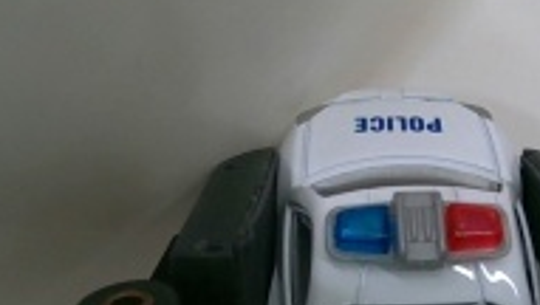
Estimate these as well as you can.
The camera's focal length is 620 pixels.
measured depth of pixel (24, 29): 0.064 meters
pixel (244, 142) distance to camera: 0.100 meters
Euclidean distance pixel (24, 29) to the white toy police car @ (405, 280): 0.049 meters
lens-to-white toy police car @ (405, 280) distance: 0.070 meters
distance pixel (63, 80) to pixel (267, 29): 0.035 meters
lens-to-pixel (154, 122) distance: 0.090 meters
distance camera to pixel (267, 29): 0.097 meters
